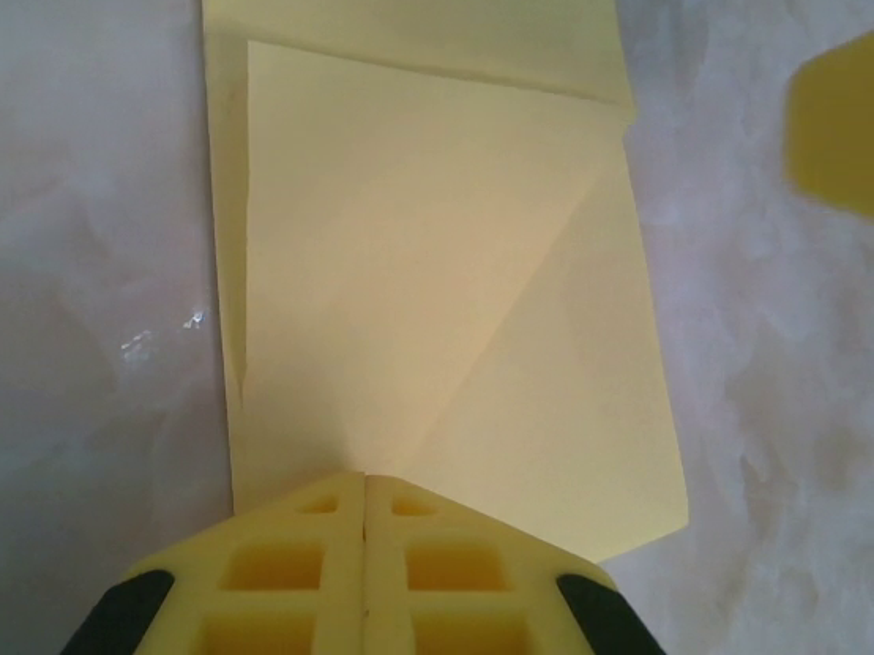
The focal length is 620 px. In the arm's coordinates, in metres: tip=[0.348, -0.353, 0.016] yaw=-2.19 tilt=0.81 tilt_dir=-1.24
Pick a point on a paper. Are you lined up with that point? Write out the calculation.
Paper: at (434, 284)
Spot straight below the gripper: (352, 504)
Error right in the picture ≈ 0.014 m
Error up in the picture ≈ 0.035 m
Picture right, in the arm's axes = (cos(yaw), sin(yaw)) = (cos(-2.19), sin(-2.19)) = (-0.580, -0.814)
Picture up, in the arm's axes = (-sin(yaw), cos(yaw)) = (0.814, -0.580)
Move = error right × picture right + error up × picture up = 0.014 × (-0.580, -0.814) + 0.035 × (0.814, -0.580) = (0.020, -0.032) m
New position = tip + move = (0.348, -0.353) + (0.020, -0.032) = (0.368, -0.385) m
Distance to move = √(0.020² + (-0.032)²) = 0.038 m
Lined up (within 0.02 m)? 0.038 ≥ 0.02, so no
